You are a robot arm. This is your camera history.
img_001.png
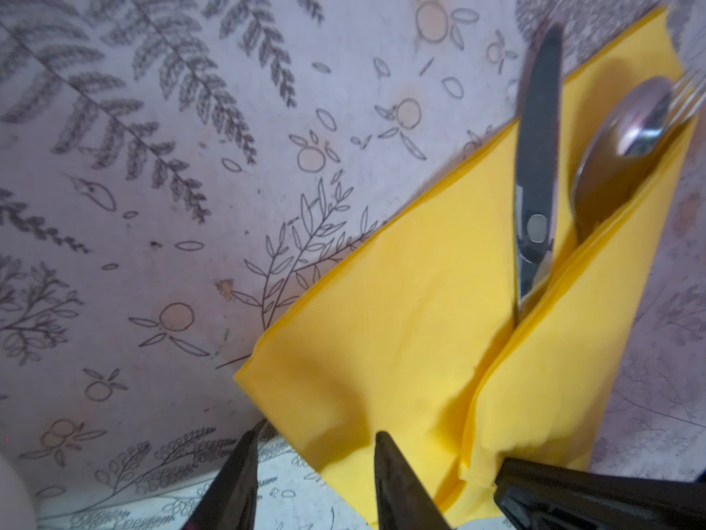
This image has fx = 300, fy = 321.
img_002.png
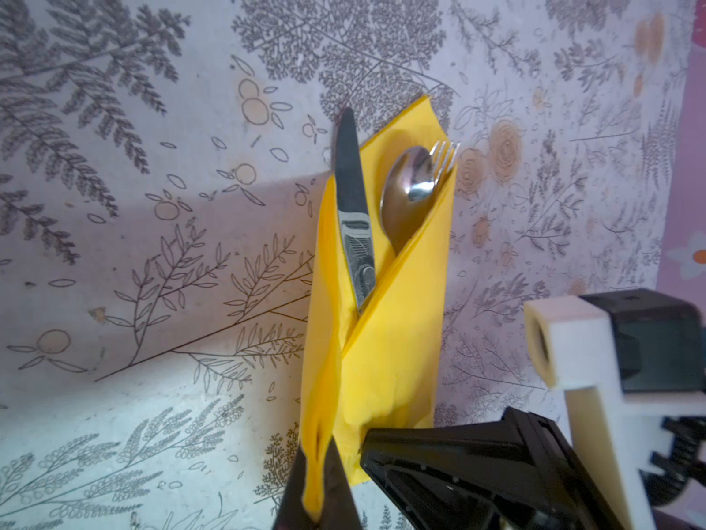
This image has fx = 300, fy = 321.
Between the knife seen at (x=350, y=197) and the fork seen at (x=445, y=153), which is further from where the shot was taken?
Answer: The fork is the more distant one.
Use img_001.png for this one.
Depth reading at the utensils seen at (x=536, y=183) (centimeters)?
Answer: 11.5 cm, roughly.
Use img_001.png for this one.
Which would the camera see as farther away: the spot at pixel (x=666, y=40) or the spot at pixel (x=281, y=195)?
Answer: Farther: the spot at pixel (x=666, y=40)
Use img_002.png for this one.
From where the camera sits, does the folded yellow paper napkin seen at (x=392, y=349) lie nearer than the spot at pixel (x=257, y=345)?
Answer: No
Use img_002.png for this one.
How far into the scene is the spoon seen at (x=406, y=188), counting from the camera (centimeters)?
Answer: It's roughly 15.7 cm from the lens.
